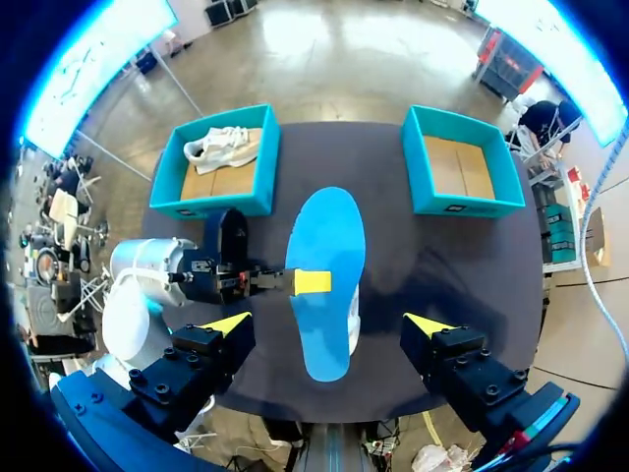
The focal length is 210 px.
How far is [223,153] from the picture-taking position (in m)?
0.529

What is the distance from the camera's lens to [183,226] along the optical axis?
57.0 centimetres

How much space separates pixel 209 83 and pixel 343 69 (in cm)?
167.3

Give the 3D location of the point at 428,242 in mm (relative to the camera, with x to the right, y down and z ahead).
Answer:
(285, 1, 545)

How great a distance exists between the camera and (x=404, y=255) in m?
0.541

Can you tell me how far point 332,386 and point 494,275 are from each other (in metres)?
0.620

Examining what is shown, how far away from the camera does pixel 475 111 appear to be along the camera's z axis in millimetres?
1581

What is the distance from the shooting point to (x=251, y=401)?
47.1 cm

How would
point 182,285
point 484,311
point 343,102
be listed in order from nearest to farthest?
point 182,285 → point 484,311 → point 343,102

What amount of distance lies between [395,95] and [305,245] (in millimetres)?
2092

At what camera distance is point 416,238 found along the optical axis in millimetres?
548

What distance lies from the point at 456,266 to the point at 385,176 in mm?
346

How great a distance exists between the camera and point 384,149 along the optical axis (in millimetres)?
596

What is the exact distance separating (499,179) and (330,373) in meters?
0.774

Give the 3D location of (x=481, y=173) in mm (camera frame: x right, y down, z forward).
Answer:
(557, -249, 575)

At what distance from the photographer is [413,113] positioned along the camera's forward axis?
46.5 cm

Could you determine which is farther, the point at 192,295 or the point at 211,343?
the point at 192,295

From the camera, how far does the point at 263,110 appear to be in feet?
1.605

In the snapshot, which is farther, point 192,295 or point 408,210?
point 408,210

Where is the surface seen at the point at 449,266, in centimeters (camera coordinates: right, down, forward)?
(35.6, 7.3, 53.1)

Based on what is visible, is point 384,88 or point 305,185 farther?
point 384,88

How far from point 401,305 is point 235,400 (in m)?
0.605

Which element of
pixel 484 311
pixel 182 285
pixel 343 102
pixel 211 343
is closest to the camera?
pixel 211 343
